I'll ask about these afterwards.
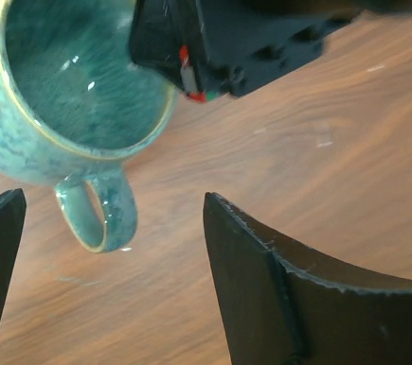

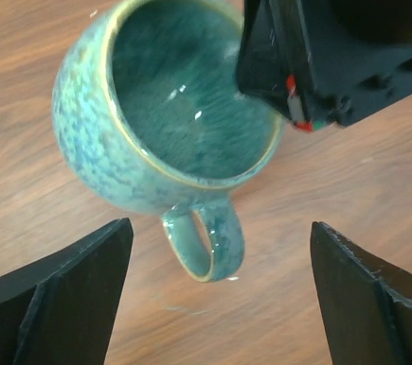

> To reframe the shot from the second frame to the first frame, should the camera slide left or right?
Right.
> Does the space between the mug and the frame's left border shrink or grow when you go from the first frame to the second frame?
Grow.
